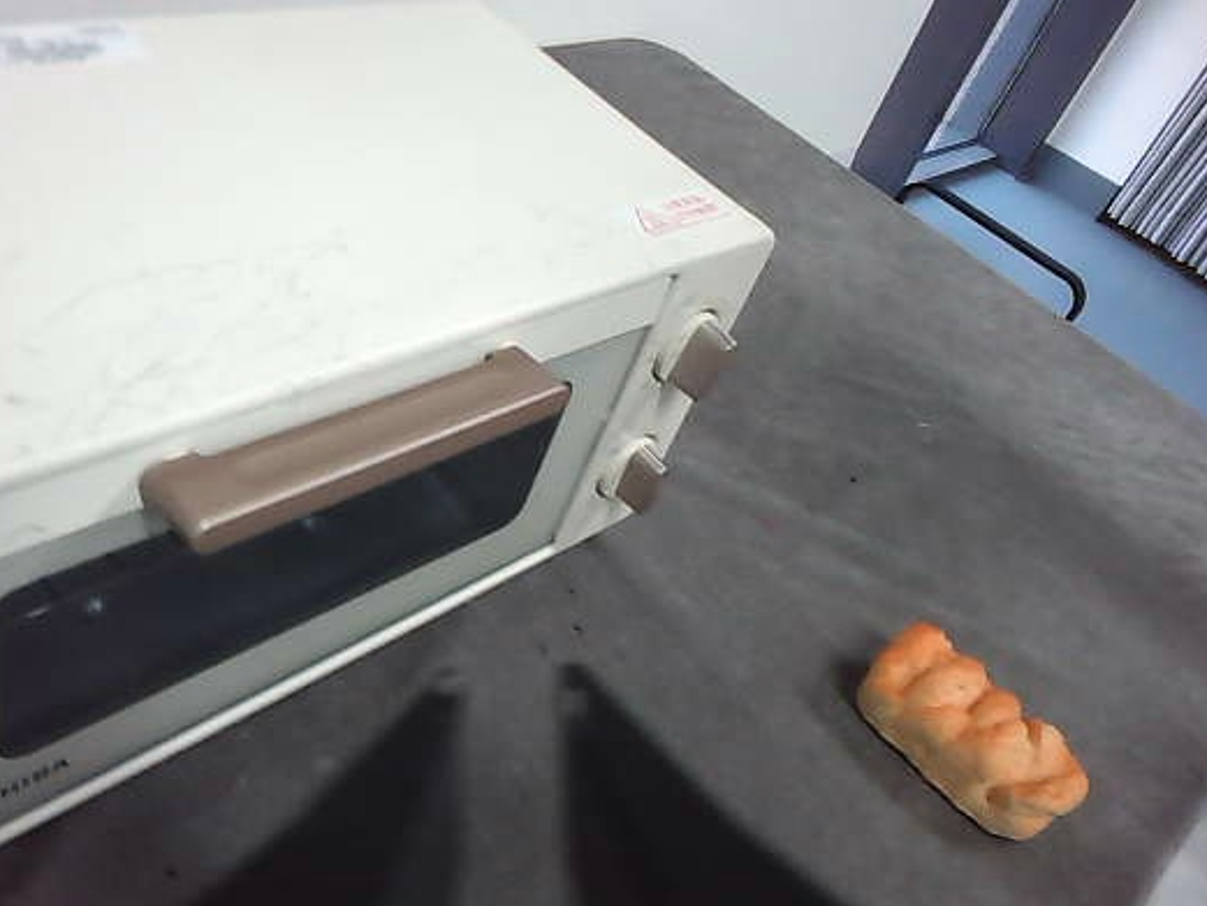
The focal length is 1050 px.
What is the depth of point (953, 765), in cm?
49.3
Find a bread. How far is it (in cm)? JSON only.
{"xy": [976, 731], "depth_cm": 48.9}
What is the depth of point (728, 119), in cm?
106.6
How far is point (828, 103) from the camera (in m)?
1.689
